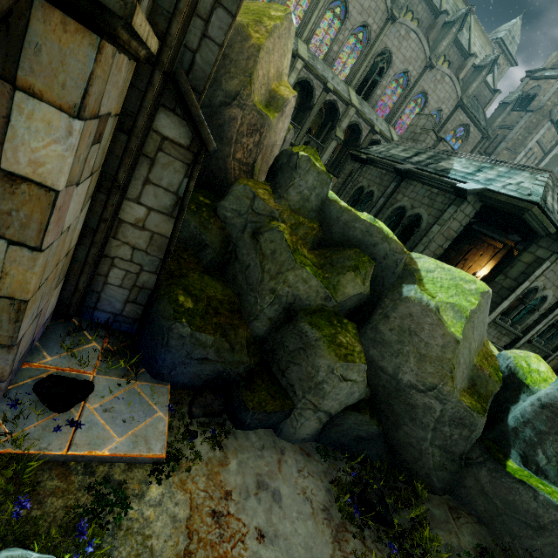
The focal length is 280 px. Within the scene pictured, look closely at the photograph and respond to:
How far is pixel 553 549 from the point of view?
397cm

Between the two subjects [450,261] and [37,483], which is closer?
[37,483]

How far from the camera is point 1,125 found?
2084 mm

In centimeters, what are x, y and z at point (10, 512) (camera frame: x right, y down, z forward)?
(-255, 222, 266)

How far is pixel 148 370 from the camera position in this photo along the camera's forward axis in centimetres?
477

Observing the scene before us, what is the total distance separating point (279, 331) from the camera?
546 centimetres

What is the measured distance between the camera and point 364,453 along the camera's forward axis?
5574 millimetres

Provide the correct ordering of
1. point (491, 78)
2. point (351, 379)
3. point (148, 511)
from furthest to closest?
point (491, 78) → point (351, 379) → point (148, 511)

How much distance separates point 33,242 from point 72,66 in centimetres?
152

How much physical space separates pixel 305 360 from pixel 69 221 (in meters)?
3.95

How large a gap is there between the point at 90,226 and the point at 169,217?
42.9 inches

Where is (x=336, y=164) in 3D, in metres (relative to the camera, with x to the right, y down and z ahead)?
(6.27, -12.40, 30.17)

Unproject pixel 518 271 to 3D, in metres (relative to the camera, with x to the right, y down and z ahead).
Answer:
(8.77, -0.27, 10.23)

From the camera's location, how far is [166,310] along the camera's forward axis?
14.7 ft

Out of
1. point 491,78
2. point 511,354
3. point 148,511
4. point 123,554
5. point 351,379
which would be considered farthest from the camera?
point 491,78

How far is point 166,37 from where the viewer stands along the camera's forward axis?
10.5ft

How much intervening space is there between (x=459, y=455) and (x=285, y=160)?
7.12 m

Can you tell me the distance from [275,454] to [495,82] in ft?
159

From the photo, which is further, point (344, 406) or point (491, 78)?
point (491, 78)

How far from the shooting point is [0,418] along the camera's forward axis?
127 inches

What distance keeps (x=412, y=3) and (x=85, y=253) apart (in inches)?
1532

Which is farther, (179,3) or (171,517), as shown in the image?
(171,517)

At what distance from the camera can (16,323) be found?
9.52ft
